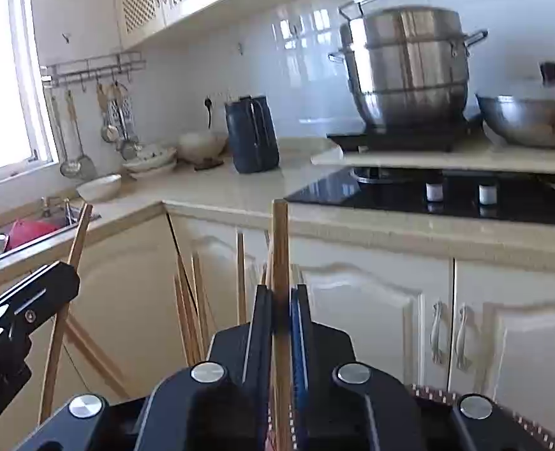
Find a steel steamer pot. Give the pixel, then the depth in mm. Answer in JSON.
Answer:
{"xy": [406, 66], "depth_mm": 701}

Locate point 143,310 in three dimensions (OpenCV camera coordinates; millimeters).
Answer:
(-391, 253, 1096)

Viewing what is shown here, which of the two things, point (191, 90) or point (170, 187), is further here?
point (191, 90)

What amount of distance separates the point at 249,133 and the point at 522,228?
0.838m

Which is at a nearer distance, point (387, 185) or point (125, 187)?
point (387, 185)

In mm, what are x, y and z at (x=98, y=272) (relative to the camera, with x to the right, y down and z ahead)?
(-480, 131, 980)

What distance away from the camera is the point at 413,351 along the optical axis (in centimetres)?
69.8

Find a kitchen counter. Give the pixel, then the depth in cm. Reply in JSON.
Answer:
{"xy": [469, 239], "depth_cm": 53.2}

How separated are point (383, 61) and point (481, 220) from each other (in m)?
0.370

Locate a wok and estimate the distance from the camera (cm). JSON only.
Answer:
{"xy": [552, 118], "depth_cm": 50.5}

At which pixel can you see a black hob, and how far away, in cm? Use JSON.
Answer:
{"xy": [501, 201], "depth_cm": 61.9}

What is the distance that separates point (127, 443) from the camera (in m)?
0.067

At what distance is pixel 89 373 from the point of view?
0.977m

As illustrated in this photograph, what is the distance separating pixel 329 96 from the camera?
1305 mm

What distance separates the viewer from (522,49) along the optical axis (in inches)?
31.86

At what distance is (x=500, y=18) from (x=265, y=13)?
0.849 metres

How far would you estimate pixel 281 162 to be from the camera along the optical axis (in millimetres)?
1277

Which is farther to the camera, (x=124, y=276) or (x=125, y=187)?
(x=125, y=187)

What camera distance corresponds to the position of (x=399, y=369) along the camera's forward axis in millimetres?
740

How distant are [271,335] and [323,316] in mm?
759

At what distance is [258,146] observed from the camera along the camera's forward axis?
1174 millimetres
